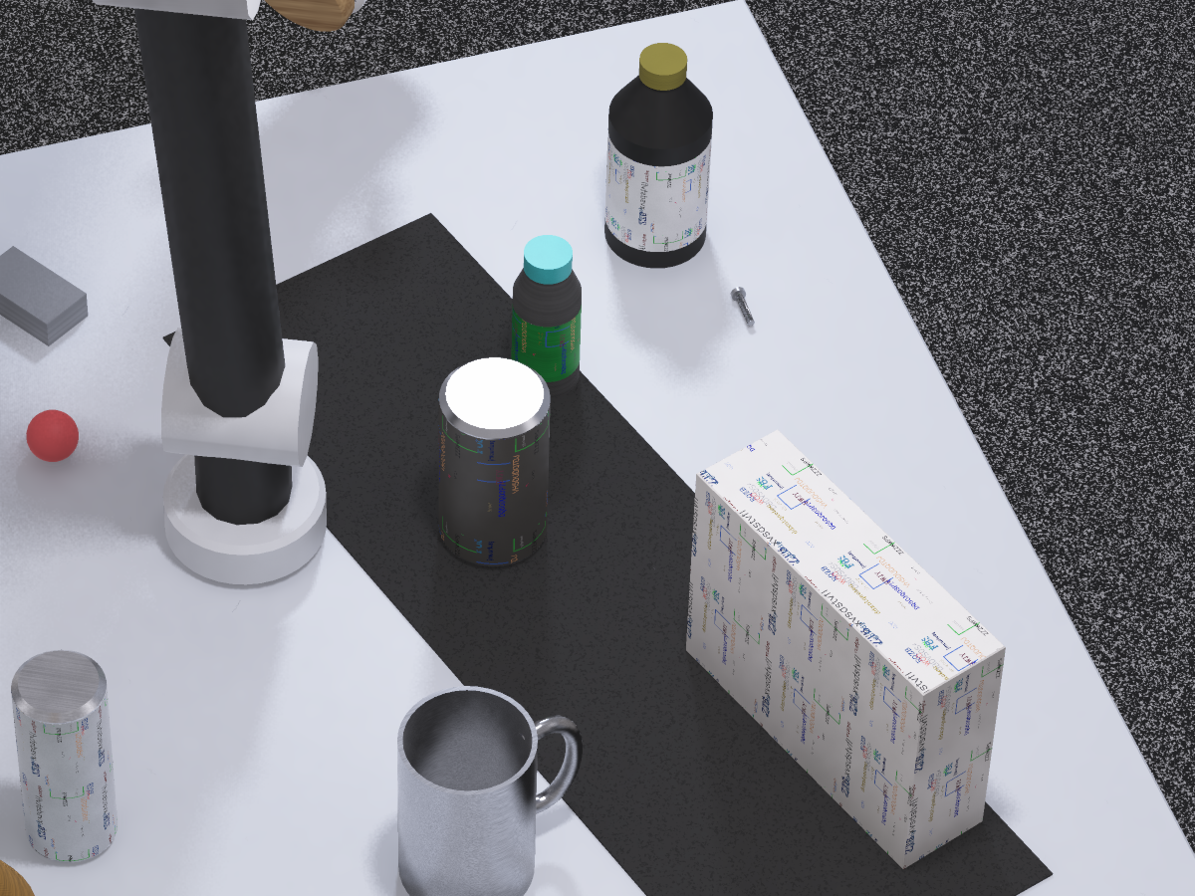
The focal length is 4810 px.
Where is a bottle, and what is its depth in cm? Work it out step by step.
Location: (658, 163)
Opposite edges: (607, 153), (710, 158)
Apparent span = √((710 - 607)² + (158 - 153)²) = 103 px
Real span ≈ 6.5 cm
Depth = focal length · real span / apparent span = 4810 · 6.5 / 103 = 303.5 cm
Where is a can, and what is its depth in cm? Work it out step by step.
Location: (65, 755)
Opposite edges: (18, 760), (112, 751)
Apparent span = √((112 - 18)² + (760 - 751)²) = 94 px
Real span ≈ 5.3 cm
Depth = focal length · real span / apparent span = 4810 · 5.3 / 94 = 271.2 cm
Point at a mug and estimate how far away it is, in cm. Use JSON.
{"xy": [474, 791], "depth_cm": 265.6}
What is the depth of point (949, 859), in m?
2.77
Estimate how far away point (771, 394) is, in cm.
302.2
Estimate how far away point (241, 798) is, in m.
2.79
